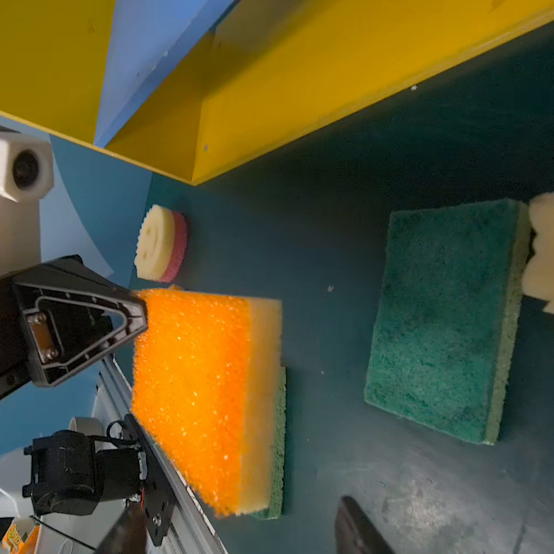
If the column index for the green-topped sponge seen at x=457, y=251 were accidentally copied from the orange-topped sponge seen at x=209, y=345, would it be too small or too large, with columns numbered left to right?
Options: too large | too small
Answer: too small
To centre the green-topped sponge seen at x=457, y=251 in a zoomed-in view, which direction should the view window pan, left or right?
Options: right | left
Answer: right
